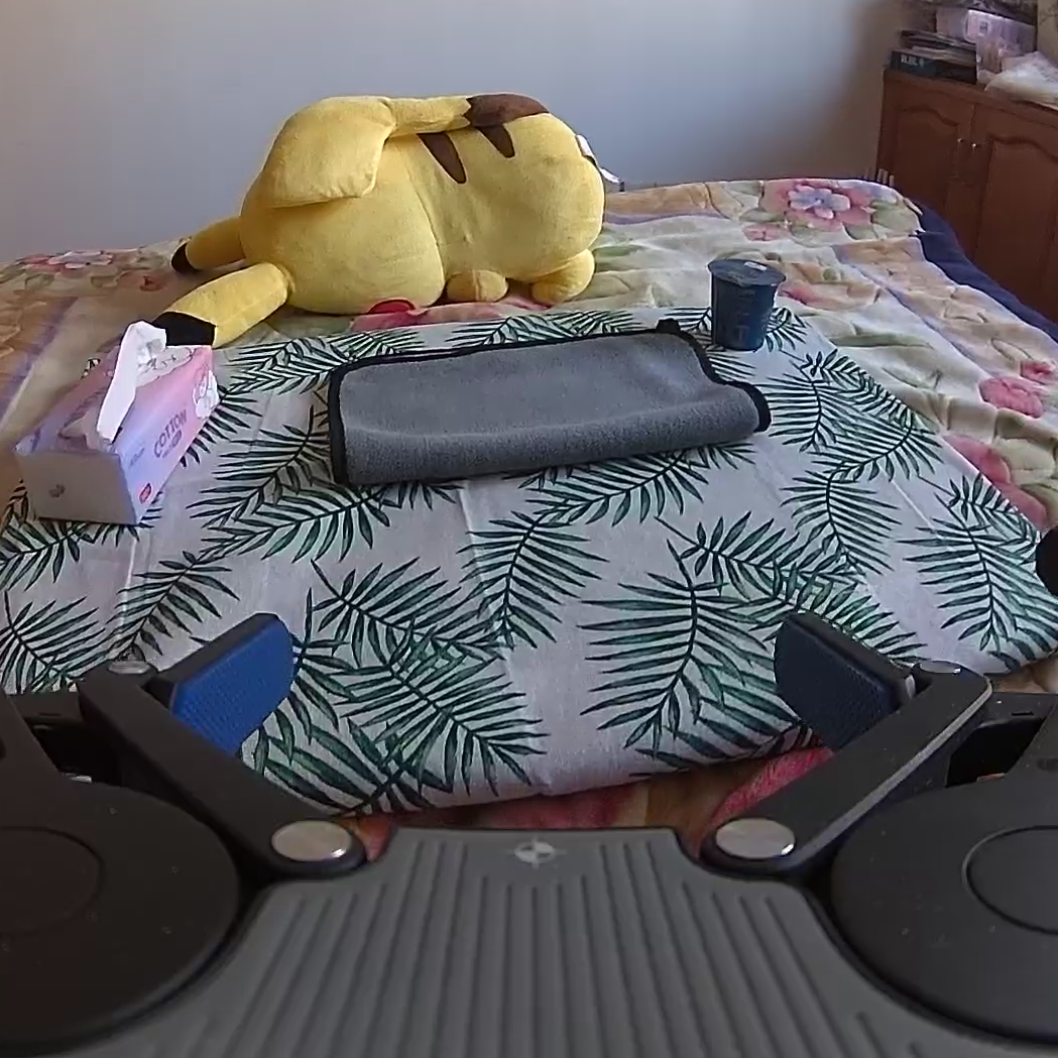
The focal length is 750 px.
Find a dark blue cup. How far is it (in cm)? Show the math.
Position in the image: (744, 304)
Endpoints: (746, 259), (746, 351)
Size in the image = 351 − 259 = 92 px
Physical size ≈ 8.1 cm
Depth = focal length × physical size / size in the image = 750 × 8.1 / 92 = 66.0 cm
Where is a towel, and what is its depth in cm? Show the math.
Position in the image: (542, 409)
Endpoints: (330, 430), (741, 387)
Size in the image = √((741 − 330)² + (430 − 387)²) = 413 px
Physical size ≈ 28.2 cm
Depth = focal length × physical size / size in the image = 750 × 28.2 / 413 = 51.2 cm
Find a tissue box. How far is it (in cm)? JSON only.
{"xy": [124, 435], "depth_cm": 40.7}
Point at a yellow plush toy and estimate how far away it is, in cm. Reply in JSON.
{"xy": [422, 216], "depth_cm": 72.2}
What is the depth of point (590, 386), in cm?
55.3
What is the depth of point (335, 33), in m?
1.462
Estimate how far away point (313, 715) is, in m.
0.306
